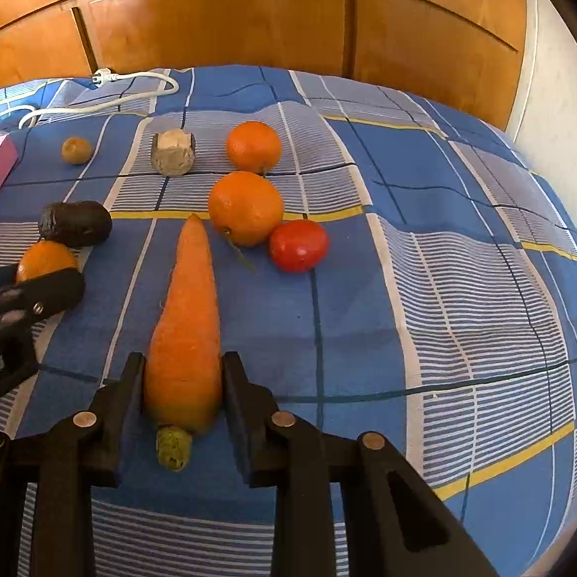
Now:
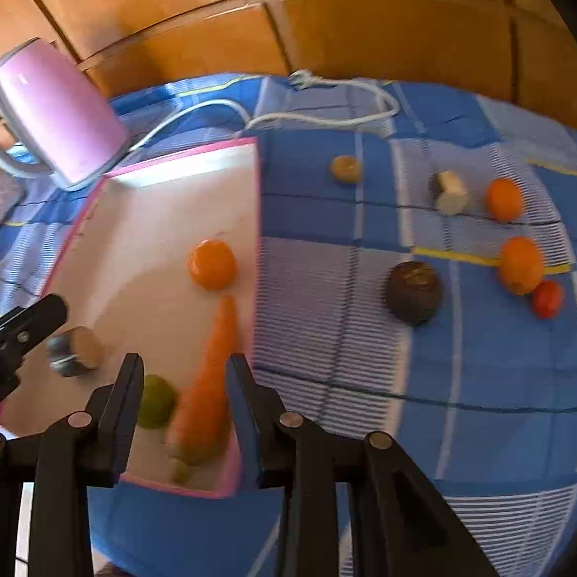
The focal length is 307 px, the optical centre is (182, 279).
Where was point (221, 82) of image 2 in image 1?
[31, 89]
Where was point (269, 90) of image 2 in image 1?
[62, 91]
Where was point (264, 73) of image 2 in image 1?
[67, 76]
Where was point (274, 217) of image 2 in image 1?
[1, 205]
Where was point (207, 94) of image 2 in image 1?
[18, 101]
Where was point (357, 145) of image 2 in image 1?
[103, 127]
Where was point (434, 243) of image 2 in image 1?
[141, 205]
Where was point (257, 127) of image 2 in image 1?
[26, 125]
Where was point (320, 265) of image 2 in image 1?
[14, 241]
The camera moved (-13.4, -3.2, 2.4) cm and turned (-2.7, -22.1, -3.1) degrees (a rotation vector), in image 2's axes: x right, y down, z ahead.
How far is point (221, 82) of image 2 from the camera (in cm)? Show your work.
Same point in image 1: (31, 89)
Lens distortion: too large to triangulate
Estimated depth ≈ 41.7 cm
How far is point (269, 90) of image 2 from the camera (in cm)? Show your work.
Same point in image 1: (62, 91)
Lens distortion: too large to triangulate
Estimated depth ≈ 35.8 cm
